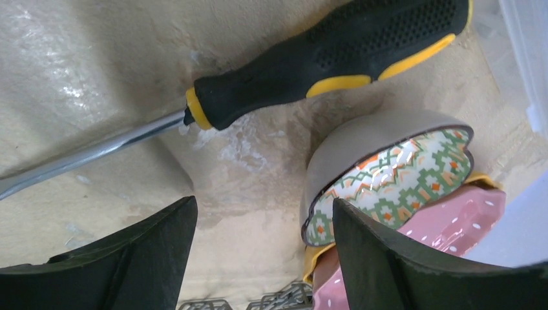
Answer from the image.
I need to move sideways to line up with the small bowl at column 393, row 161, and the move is 0.08 m right.
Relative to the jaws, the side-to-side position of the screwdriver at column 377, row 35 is 0.04 m right.
